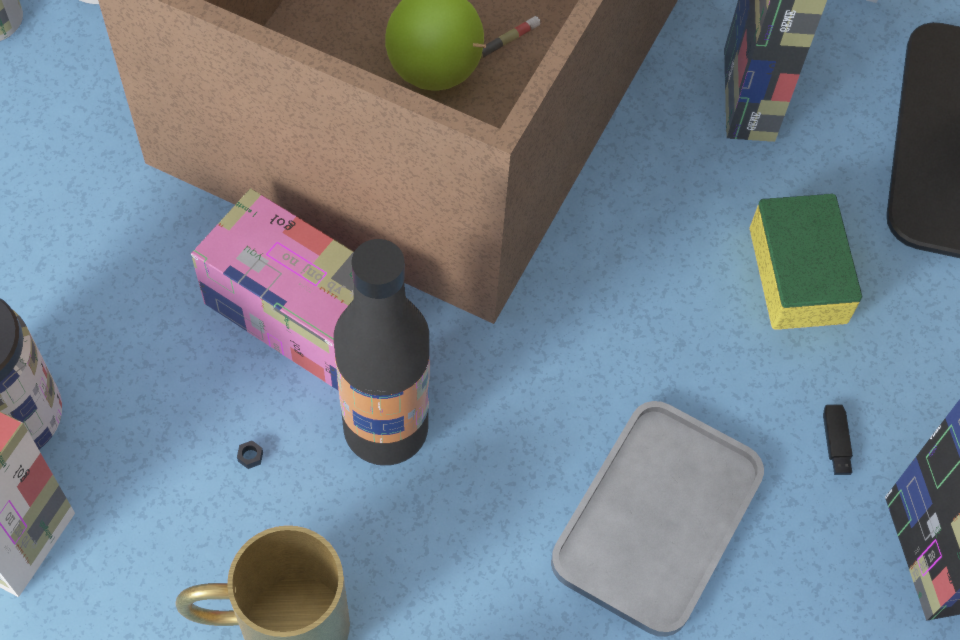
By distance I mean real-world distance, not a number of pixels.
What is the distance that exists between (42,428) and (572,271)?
0.396 meters

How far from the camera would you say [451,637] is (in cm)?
98.2

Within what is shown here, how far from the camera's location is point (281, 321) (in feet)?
3.356

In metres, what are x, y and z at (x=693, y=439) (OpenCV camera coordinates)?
(0.151, 0.084, 1.052)

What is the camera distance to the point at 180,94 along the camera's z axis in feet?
3.381

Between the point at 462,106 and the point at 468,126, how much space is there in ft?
0.910

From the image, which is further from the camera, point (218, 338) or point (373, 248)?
point (218, 338)

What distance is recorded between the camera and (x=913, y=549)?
100.2cm

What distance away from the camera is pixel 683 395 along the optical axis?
107.1 cm

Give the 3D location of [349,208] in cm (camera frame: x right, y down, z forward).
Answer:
(-9.2, -7.9, 105.1)

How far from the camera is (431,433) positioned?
105.0cm

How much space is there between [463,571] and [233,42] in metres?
0.379

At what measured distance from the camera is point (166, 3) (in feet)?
3.092

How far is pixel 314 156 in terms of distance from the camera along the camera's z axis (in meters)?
1.013

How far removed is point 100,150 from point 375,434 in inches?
13.56

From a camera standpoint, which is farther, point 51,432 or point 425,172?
point 51,432

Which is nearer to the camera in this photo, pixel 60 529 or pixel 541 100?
pixel 541 100
